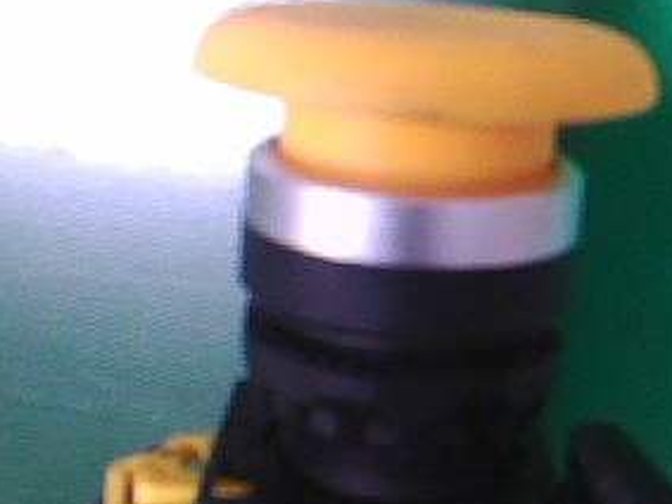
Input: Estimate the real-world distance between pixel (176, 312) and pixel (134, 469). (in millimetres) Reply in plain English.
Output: Estimated: 77 millimetres.
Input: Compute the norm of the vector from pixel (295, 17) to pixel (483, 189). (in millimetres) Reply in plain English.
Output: They're about 20 millimetres apart.
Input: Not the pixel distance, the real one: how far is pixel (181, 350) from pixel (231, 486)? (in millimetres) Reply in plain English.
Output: They're about 83 millimetres apart.
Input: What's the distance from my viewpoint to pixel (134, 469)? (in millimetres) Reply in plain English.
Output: Close to 104 millimetres.
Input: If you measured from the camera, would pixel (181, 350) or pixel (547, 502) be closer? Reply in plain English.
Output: Should be pixel (547, 502).
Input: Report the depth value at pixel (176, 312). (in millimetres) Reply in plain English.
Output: It's roughly 180 millimetres from the lens.
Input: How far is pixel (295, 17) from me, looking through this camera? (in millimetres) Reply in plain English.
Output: Pixel (295, 17) sits about 93 millimetres away.
